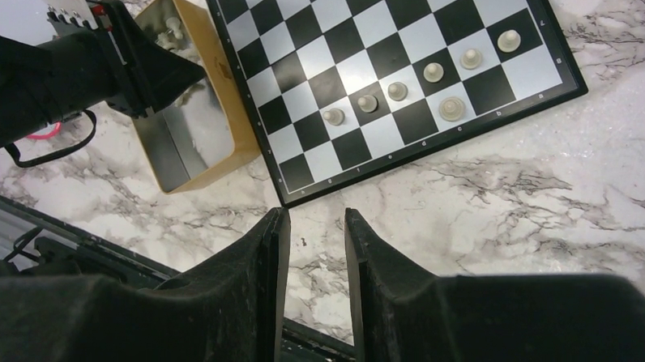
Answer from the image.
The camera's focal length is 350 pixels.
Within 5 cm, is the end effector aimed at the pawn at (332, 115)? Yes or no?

no

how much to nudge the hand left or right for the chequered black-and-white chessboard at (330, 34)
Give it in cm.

0.7 cm right

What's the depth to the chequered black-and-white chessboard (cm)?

32.8 cm

